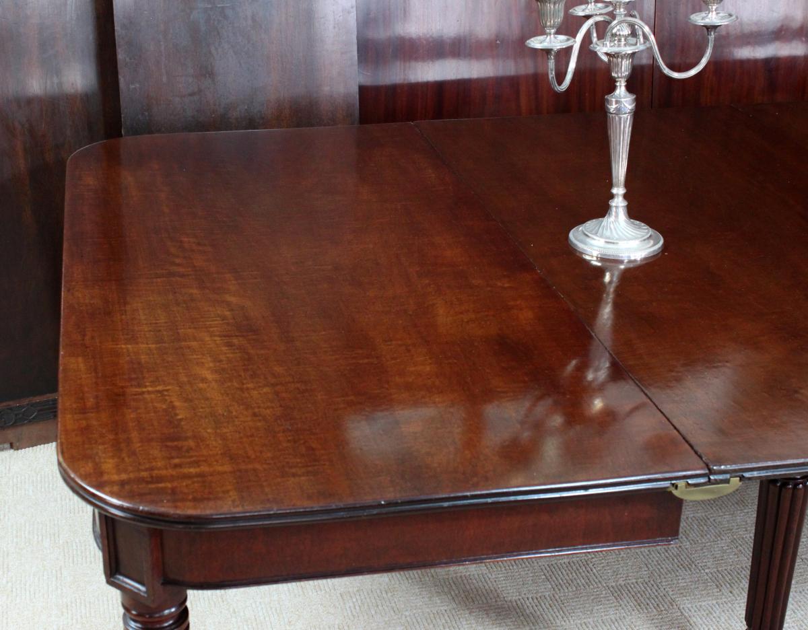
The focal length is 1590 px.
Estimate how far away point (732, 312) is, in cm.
221.0
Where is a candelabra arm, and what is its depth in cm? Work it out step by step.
Pixel: (656, 47)
Endpoints: (609, 24), (706, 63)
Span in pixels = sqrt((706 - 609)**2 + (63 - 24)**2) = 105 px
Physical span ~ 14.8 cm
Distance = focal length * physical span / span in pixels = 1590 * 14.8 / 105 = 224.1 cm
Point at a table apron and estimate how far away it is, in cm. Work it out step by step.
Pixel: (388, 540)
Endpoints: (106, 565), (679, 516)
Span in pixels = sqrt((679 - 106)**2 + (565 - 516)**2) = 575 px
Physical span ~ 68.5 cm
Distance = focal length * physical span / span in pixels = 1590 * 68.5 / 575 = 189.4 cm
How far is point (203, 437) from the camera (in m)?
1.90
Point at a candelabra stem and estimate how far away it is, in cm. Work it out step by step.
Pixel: (617, 219)
Endpoints: (615, 258), (623, 48)
Span in pixels = sqrt((623 - 615)**2 + (258 - 48)**2) = 210 px
Physical span ~ 31.6 cm
Distance = focal length * physical span / span in pixels = 1590 * 31.6 / 210 = 239.3 cm
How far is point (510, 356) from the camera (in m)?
2.09
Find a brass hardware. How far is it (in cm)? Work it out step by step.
Pixel: (705, 489)
Endpoints: (670, 491), (740, 486)
Span in pixels = sqrt((740 - 670)**2 + (491 - 486)**2) = 70 px
Physical span ~ 8.2 cm
Distance = focal length * physical span / span in pixels = 1590 * 8.2 / 70 = 186.3 cm
